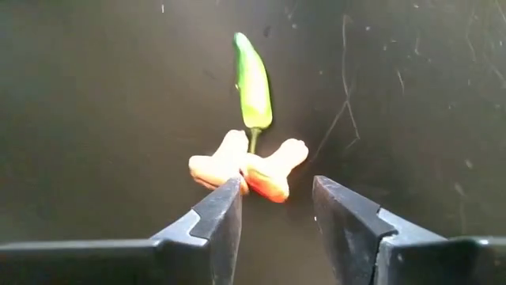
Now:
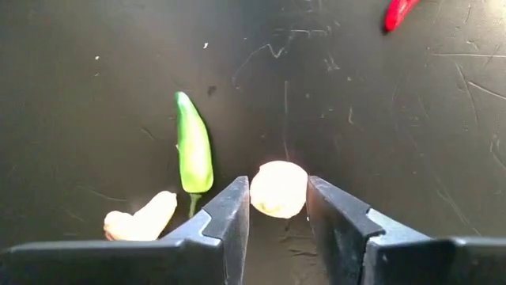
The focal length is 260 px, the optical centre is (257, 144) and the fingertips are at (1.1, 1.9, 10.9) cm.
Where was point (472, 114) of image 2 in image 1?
out of view
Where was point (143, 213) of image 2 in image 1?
[220, 153]
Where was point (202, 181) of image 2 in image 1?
[263, 116]
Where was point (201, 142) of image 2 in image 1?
[260, 77]
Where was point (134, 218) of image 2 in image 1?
[213, 159]
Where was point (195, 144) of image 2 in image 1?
[254, 79]
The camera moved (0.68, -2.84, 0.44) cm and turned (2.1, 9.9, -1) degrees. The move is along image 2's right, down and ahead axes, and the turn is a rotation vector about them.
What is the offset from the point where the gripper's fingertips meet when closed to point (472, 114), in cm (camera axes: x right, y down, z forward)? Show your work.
Match in image 1: out of view, so can't triangulate
Depth ≈ 14.4 cm
Right of the camera ≈ 12.1 cm
Down from the camera ≈ -1.7 cm
Offset = (right, down, depth) − fingertips = (12.1, -1.7, 14.4) − (1.1, 1.9, 10.9) = (11.0, -3.6, 3.5) cm
Between the fingers? no
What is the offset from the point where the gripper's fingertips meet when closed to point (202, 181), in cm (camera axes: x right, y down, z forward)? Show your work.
Match in image 1: (263, 116)
Lens distortion: small
With the camera's turn undone = (263, 116) rotated by (-2.1, -9.9, 1) degrees = (218, 125)
Disparity in y = 125 − 181 = -56 px
Pixels from centre = 125 − 144 = -19 px
Depth = (focal length × move down − pixels from centre × move ahead) ÷ disparity = (260 × (-2.84) − (-19) × 0.44) ÷ (-56) = (-738.4 − (-8.36)) ÷ (-56) = -730.04 ÷ (-56) = 13.0 cm
Right of the camera = (x − centre x) × depth ÷ focal length = (202 − 257) × 13.0 ÷ 260 = -2.8 cm
Down from the camera = (y − centre y) × depth ÷ focal length = (181 − 144) × 13.0 ÷ 260 = 1.9 cm
Offset = (right, down, depth) − fingertips = (-2.8, 1.9, 13.0) − (1.1, 1.9, 10.9) = (-3.9, 0.0, 2.1) cm
Between the fingers? no
